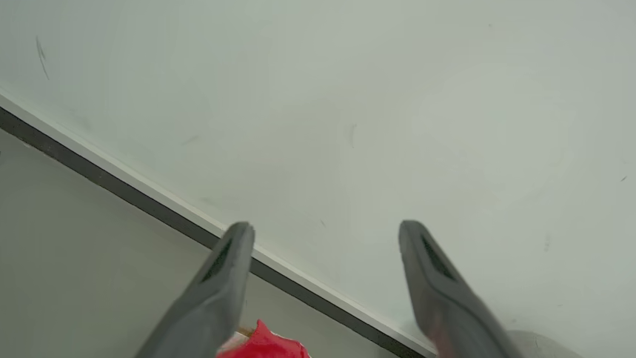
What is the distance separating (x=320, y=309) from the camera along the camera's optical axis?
2.609 feet

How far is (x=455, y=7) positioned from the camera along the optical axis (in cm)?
50.1

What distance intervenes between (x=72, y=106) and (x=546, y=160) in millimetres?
800

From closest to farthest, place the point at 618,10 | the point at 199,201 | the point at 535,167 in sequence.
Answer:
the point at 618,10 < the point at 535,167 < the point at 199,201

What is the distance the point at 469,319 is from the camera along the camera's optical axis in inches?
2.75

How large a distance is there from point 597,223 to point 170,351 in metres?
0.785

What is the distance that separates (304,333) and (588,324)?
625 mm

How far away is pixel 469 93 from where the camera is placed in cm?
55.2

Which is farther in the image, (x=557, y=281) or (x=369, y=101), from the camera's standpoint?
(x=557, y=281)

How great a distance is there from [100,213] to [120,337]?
239mm

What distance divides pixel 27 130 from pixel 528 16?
2.703ft

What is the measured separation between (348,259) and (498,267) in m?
0.298

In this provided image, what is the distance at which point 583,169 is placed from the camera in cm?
59.2

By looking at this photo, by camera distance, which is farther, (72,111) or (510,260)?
(510,260)

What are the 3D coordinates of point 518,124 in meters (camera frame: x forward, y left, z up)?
(0.568, -0.314, 0.084)

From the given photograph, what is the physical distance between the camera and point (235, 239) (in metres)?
0.097

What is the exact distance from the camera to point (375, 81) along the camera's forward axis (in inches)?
21.90

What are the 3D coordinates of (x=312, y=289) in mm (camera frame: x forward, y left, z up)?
(757, 12, -236)

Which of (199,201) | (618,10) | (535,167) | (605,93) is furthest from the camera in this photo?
(199,201)

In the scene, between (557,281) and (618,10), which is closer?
(618,10)

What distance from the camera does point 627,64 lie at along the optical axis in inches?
20.17

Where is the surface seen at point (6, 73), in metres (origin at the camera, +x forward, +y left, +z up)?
(0.594, 0.519, 0.177)

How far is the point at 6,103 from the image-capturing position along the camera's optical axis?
0.606 metres
